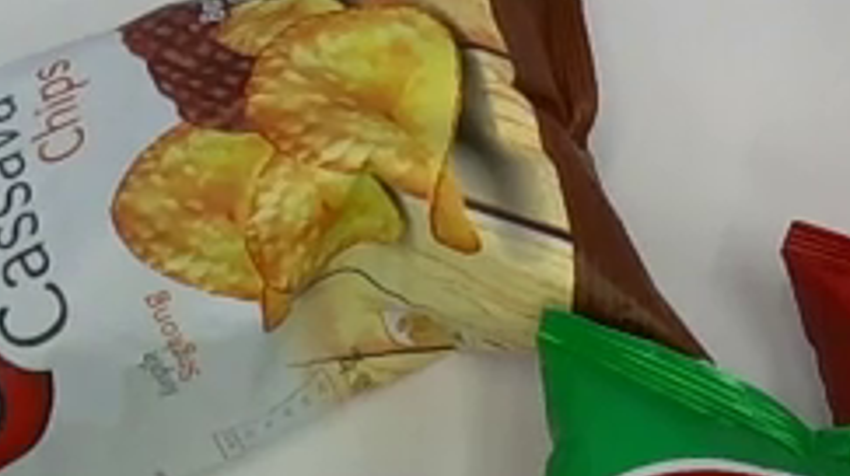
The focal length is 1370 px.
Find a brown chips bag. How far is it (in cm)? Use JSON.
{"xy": [54, 278], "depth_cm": 34.6}
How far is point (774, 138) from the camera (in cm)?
50.0
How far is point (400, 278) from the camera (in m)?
0.38
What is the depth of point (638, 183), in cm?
48.4
